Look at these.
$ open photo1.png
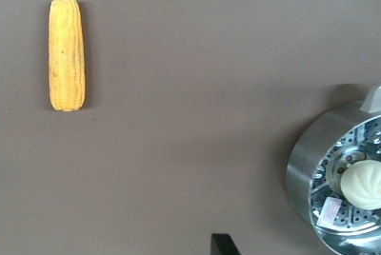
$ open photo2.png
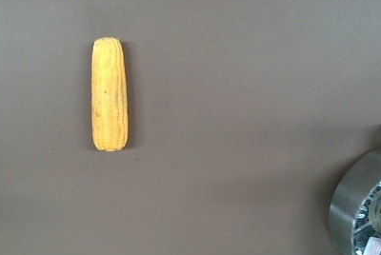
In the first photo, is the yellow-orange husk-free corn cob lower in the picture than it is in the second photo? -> No
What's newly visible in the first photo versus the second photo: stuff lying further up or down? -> Down
